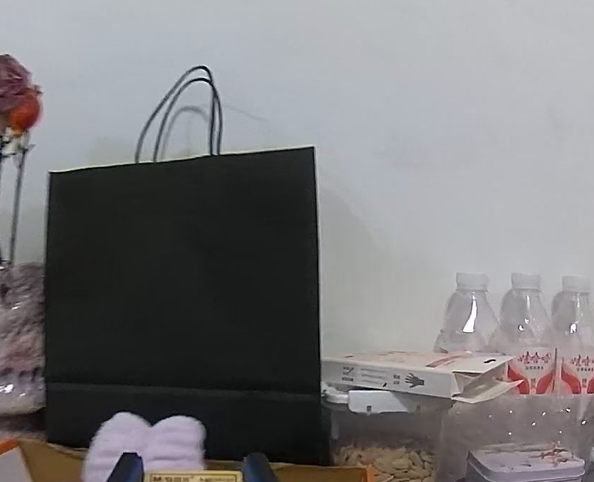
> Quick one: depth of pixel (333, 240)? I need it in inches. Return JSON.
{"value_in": 21.6}
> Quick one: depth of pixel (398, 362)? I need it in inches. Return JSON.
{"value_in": 17.3}
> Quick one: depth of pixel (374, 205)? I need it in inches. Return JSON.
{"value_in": 21.7}
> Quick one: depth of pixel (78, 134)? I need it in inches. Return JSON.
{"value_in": 22.3}
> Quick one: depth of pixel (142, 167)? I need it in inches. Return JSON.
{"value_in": 17.8}
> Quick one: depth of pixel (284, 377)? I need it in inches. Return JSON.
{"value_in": 16.5}
